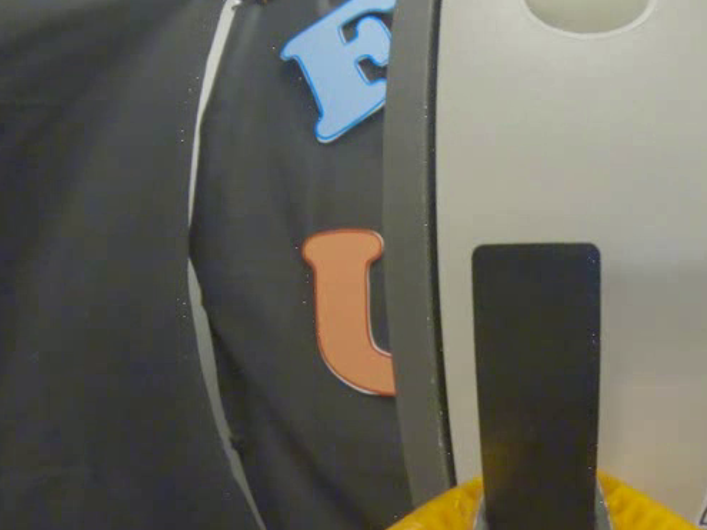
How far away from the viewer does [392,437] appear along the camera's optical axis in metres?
0.711

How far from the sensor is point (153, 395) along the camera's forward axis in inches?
32.01

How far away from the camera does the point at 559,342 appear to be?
0.317ft

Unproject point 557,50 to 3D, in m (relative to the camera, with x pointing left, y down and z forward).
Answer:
(-0.064, -0.090, 0.136)

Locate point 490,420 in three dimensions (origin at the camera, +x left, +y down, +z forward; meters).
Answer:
(-0.032, 0.044, 0.104)

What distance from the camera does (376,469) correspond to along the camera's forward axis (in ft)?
2.375

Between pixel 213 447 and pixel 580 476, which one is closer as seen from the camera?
pixel 580 476

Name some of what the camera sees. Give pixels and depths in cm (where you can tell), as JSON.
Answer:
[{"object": "booth wall", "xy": [74, 323]}, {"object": "handle", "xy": [537, 409], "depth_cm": 9.9}]

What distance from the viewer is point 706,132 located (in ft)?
0.351

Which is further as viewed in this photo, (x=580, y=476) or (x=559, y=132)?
(x=559, y=132)

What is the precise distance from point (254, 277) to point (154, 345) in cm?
25.7

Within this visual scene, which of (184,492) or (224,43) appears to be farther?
(224,43)

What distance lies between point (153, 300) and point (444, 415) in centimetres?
81.7

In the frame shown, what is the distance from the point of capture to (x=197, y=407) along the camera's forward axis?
86.0 centimetres

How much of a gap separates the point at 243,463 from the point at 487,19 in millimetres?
996

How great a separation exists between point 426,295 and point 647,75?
118mm

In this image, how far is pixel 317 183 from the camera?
33.14 inches

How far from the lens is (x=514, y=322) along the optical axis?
4.02 inches
